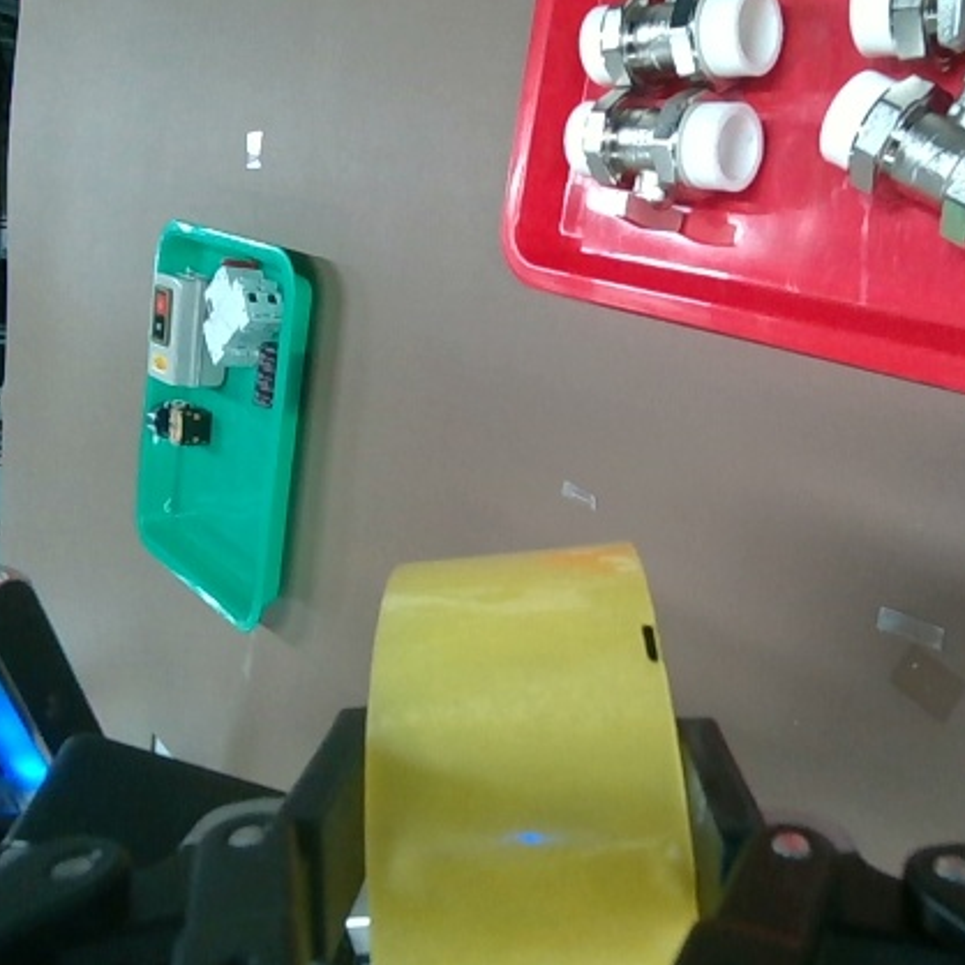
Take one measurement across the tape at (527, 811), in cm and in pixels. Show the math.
Physical size ≈ 4.8 cm
Edges: (367, 778), (681, 762)
Size in the image = √((681 - 367)² + (778 - 762)²) = 314 px
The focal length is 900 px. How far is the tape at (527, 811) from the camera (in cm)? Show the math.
Depth = focal length · physical size / size in the image = 900 · 4.8 / 314 = 13.8 cm
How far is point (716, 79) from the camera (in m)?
0.429
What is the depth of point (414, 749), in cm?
13.9
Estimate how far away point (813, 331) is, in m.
0.411
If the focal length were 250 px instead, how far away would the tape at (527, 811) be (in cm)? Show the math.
Depth = focal length · physical size / size in the image = 250 · 4.8 / 314 = 3.8 cm
